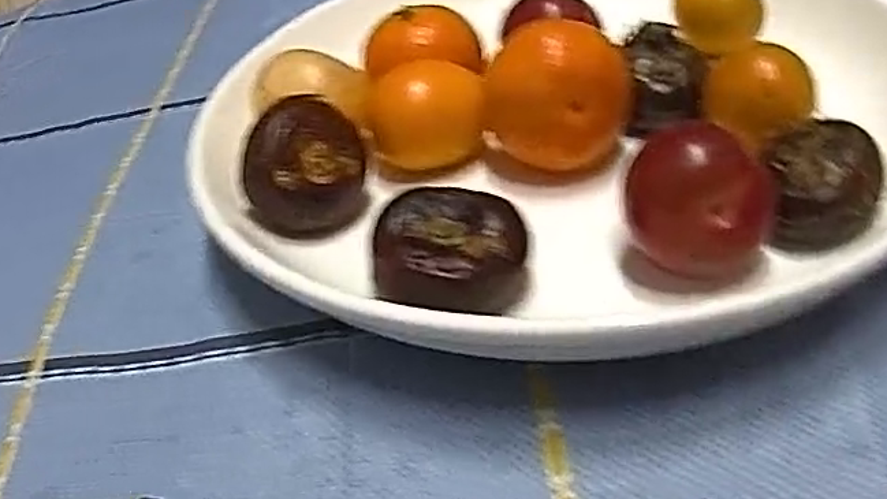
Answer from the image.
**Getting the white plate at (883, 69) to the big orange at (556, 81) means moving it which way on screen, right or left?**
left

**To be placed on the dark chestnut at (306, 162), does the white plate at (883, 69) have to go down or up in the frame?**
down

**Is the big orange at (556, 81) narrow enough to grasp if the fingers open to 8 cm?**
yes

**Compared to the dark chestnut, is the big orange at (556, 81) more to the left or to the right in this photo?**
right

**Considering only the vertical axis of the image, is the big orange at (556, 81) down or up from the dark chestnut?**
up

